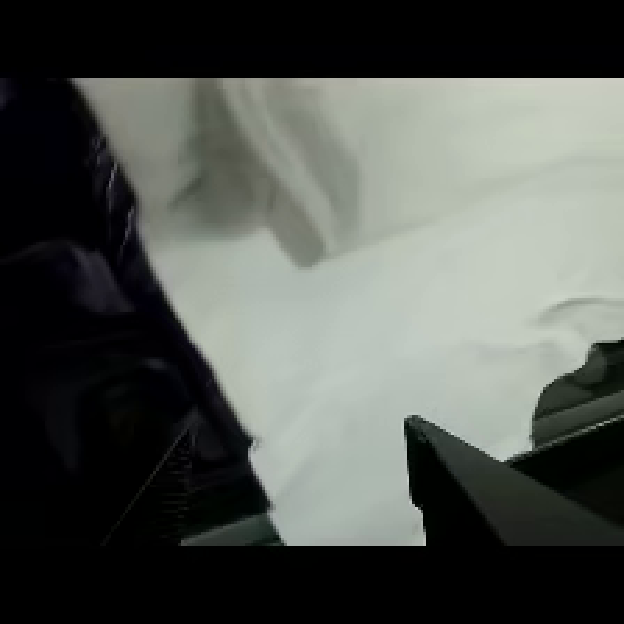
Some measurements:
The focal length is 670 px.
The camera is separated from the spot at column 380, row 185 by 28.8 cm.
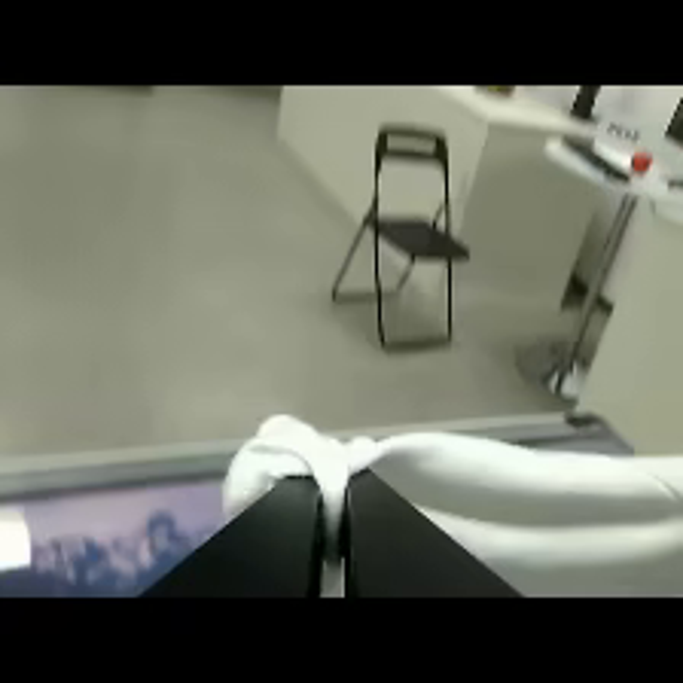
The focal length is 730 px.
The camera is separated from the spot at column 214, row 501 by 107.9 cm.
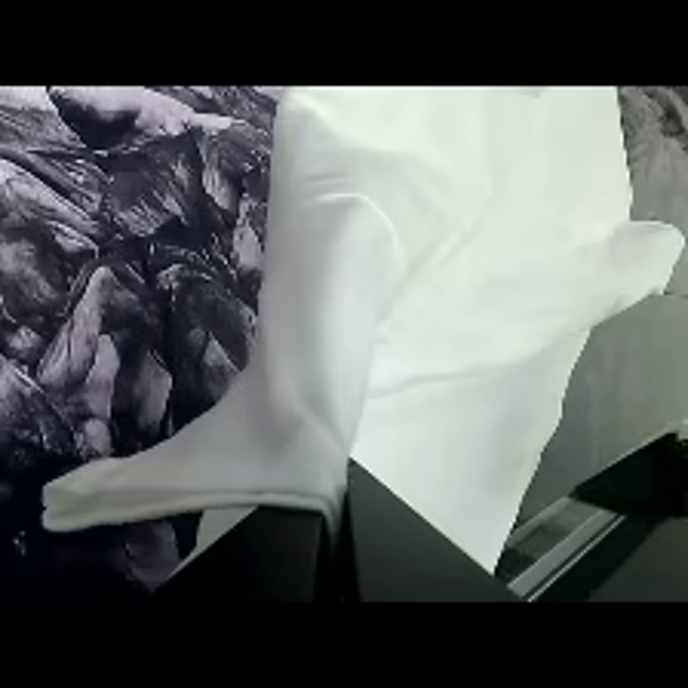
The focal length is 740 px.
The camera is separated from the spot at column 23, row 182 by 26.9 cm.
